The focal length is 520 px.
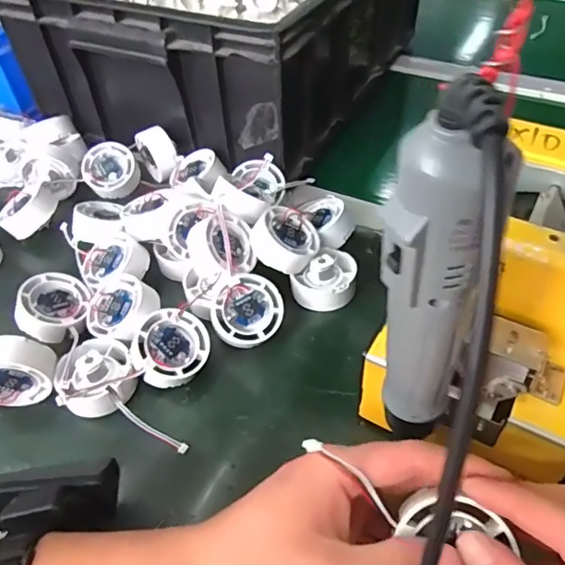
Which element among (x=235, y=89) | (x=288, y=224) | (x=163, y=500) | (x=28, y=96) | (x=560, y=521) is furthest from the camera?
(x=28, y=96)

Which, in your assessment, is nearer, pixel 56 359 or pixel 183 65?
pixel 56 359

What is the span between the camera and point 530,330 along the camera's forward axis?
28.5 cm

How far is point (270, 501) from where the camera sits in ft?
0.757

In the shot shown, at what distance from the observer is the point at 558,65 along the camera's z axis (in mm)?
941

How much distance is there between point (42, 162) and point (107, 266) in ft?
0.574

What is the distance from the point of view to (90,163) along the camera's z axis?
21.16 inches

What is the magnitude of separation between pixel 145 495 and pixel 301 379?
0.444 feet

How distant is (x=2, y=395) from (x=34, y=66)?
381 millimetres

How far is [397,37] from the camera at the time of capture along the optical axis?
0.732 m

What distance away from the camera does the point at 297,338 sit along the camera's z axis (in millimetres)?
414

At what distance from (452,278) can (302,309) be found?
0.255m

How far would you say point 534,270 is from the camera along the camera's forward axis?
26.9 cm

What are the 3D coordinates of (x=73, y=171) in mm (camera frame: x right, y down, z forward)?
(-219, -116, 542)

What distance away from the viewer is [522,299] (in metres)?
0.282

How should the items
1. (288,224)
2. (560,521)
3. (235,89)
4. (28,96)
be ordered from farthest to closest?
(28,96), (235,89), (288,224), (560,521)

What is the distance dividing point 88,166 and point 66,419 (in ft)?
0.904

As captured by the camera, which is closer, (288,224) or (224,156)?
(288,224)

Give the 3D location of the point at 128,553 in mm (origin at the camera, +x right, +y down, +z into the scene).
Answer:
(-69, 122, 233)

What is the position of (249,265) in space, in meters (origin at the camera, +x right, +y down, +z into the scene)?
(-0.027, -0.014, 0.422)

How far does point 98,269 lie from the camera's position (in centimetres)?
44.4

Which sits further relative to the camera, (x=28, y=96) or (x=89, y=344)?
(x=28, y=96)

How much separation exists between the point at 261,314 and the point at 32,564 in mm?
216
